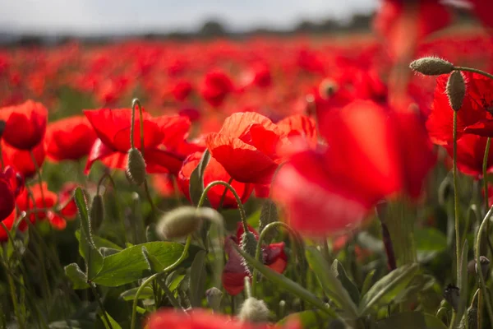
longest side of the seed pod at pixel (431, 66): 0.8 inches
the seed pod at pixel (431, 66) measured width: 0.3 inches
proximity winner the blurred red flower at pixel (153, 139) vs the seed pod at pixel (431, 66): the seed pod
